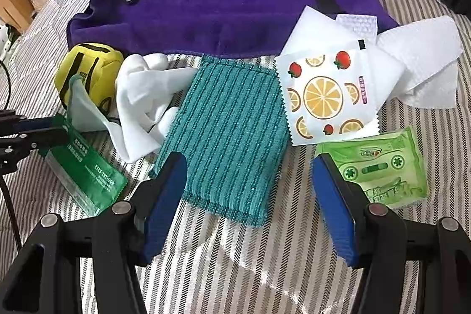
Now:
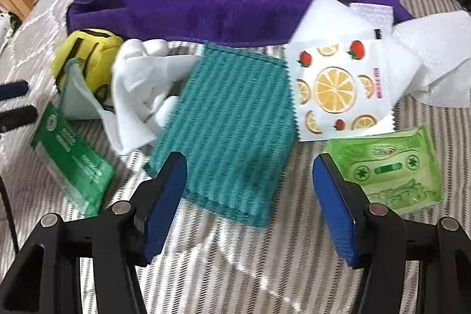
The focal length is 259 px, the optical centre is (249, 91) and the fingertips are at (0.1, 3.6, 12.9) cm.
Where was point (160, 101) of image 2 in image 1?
[162, 112]
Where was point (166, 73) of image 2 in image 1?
[166, 86]
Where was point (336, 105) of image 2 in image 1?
[324, 111]
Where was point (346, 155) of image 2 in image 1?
[335, 157]
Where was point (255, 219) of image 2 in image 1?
[254, 218]
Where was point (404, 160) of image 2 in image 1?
[389, 160]
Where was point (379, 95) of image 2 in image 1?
[364, 101]
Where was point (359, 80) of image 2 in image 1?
[345, 87]
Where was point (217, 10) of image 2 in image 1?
[213, 26]
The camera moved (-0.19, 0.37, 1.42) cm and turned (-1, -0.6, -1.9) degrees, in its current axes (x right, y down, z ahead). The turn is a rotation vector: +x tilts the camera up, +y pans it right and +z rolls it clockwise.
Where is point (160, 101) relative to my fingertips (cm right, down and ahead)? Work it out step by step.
Same point in image 1: (162, 112)
Lens distortion: small
Corrected for the turn = (162, 112) rotated by (1, 0.6, 1.9) degrees = (165, 105)
Disparity in x = 165 - 160 = 5 px, too small to triangulate
Depth: about 19.0 cm
Right of the camera: about -6.8 cm
Down from the camera: about 0.8 cm
Offset = (right, down, depth) - fingertips = (-6.8, 0.8, 19.0) - (0.1, 3.6, 12.9) = (-6.9, -2.8, 6.1) cm
If I closed now, would that point be between the fingertips? no
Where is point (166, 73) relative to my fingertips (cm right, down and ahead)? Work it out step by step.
Same point in image 1: (166, 86)
Lens distortion: small
Corrected for the turn = (166, 86) rotated by (1, 0.6, 1.9) degrees = (169, 79)
Disparity in y = 79 - 73 = 6 px, too small to triangulate
Depth: about 18.5 cm
Right of the camera: about -6.2 cm
Down from the camera: about -1.4 cm
Offset = (right, down, depth) - fingertips = (-6.2, -1.4, 18.5) - (0.1, 3.6, 12.9) = (-6.3, -5.0, 5.6) cm
If I closed now, would that point be between the fingertips? no
